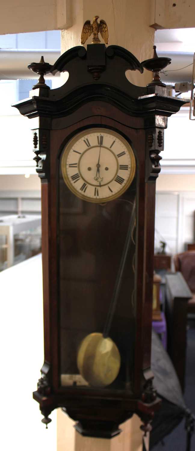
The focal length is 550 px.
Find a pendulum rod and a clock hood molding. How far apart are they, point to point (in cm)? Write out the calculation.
Pendulum rod: pixel (119, 276), depth ≈ 150.6 cm
Clock hood molding: pixel (98, 86), depth ≈ 141.0 cm
Difference in the image plane ≈ 50.0 cm
Depth difference = 150.6 - 141.0 = 9.6 cm
Straight-line distance = sqrt(difference in the image plane^2 + depth difference^2) = sqrt(50.0^2 + 9.6^2) = 50.9 cm
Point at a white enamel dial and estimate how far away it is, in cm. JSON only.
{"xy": [98, 165], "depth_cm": 146.6}
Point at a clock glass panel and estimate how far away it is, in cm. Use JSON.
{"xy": [97, 260], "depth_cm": 151.4}
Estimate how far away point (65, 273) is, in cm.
151.6
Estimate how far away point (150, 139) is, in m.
1.411
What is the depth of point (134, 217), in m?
1.474
